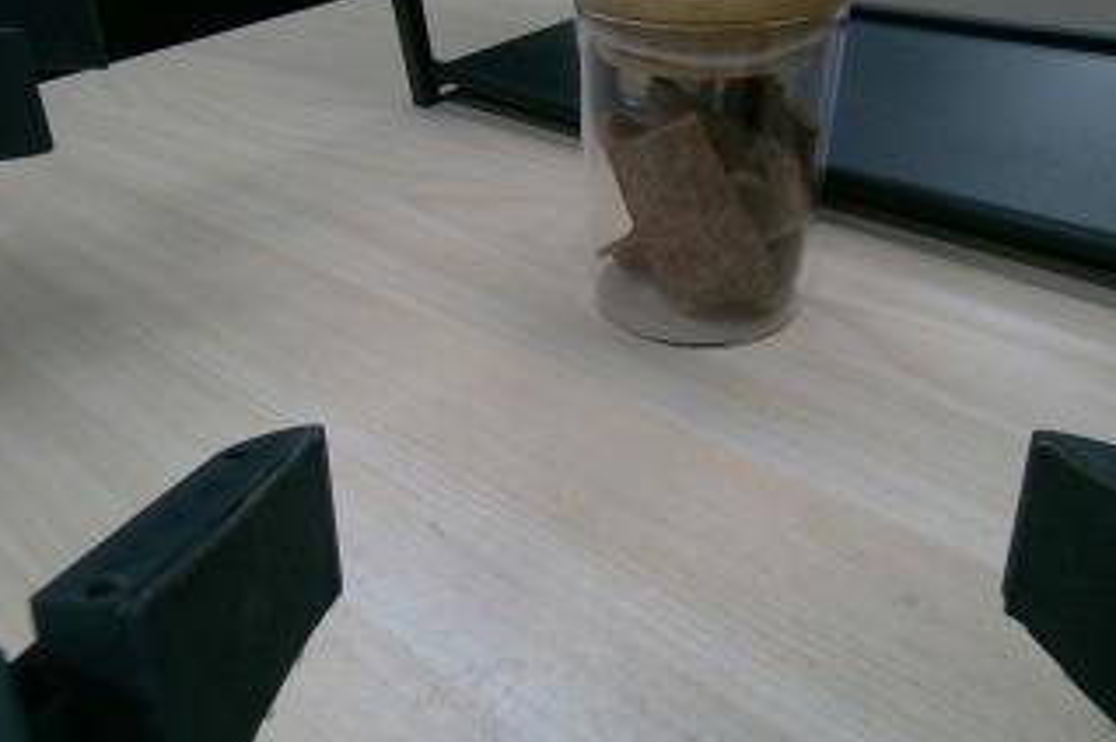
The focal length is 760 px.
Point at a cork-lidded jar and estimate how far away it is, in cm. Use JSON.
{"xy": [708, 57], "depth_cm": 16.2}
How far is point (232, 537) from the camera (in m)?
0.069
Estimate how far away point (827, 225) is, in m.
0.258
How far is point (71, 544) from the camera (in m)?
0.164
